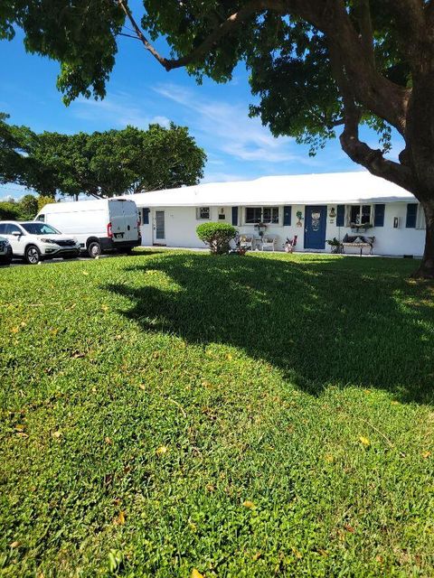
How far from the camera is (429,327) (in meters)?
6.17

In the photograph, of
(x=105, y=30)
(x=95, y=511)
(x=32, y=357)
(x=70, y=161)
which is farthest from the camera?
(x=70, y=161)

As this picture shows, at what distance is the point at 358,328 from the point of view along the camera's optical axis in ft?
19.4

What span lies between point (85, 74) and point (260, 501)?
10052mm

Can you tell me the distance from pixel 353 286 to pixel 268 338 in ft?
11.1

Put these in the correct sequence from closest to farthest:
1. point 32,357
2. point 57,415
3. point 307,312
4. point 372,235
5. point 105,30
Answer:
1. point 57,415
2. point 32,357
3. point 307,312
4. point 105,30
5. point 372,235

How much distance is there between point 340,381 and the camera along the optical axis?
4.55m

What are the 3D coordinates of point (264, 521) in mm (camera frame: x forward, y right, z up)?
(2701, 307, -1507)

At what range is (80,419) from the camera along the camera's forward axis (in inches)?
133

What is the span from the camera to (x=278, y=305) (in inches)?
246

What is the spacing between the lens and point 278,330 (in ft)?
18.1

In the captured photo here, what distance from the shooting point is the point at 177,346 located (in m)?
4.73

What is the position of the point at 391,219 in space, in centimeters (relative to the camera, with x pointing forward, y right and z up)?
(1856, 774, 312)

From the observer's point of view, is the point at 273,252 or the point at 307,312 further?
the point at 273,252

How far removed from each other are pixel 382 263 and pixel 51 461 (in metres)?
13.7

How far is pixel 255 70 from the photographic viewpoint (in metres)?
12.8

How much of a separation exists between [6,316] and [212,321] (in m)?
2.44

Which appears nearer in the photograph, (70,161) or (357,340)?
(357,340)

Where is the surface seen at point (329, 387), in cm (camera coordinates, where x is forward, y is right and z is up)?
(439, 118, -104)

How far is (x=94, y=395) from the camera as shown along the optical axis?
3.68 meters

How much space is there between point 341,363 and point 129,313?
8.69 ft

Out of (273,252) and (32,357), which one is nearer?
(32,357)

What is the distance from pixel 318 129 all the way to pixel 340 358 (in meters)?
12.2
